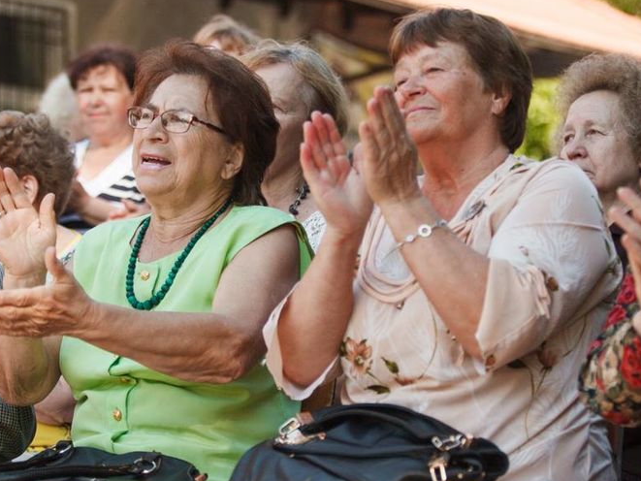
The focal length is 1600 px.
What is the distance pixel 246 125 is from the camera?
4.37 metres

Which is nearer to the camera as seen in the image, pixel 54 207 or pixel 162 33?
pixel 54 207

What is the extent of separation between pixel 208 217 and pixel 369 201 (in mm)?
736

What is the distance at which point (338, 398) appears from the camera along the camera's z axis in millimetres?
4082

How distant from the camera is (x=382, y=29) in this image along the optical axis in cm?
1270

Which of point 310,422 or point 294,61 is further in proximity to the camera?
point 294,61

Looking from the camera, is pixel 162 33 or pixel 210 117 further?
pixel 162 33

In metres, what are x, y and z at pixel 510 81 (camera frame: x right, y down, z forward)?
(0.47, -0.39, 3.99)

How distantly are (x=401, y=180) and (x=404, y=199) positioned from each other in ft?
0.14

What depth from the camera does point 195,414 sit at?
13.4 feet

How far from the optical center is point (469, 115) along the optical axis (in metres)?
3.94

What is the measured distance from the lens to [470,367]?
366 centimetres

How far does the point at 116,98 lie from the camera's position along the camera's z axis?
271 inches

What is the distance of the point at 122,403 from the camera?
13.5 feet

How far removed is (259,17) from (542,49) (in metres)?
2.34

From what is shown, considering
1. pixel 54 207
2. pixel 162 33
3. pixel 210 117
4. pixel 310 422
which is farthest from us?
pixel 162 33

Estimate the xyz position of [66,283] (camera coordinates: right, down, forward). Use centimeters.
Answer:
(-59, 10, 375)

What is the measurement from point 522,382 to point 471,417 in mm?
142

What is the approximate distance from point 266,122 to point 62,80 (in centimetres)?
355

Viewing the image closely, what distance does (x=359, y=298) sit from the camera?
390cm

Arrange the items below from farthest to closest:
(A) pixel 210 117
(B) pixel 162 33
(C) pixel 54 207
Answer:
(B) pixel 162 33 > (C) pixel 54 207 > (A) pixel 210 117

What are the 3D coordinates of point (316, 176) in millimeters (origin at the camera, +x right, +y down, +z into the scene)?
(-9, -149, 3778)

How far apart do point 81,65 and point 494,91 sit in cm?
348
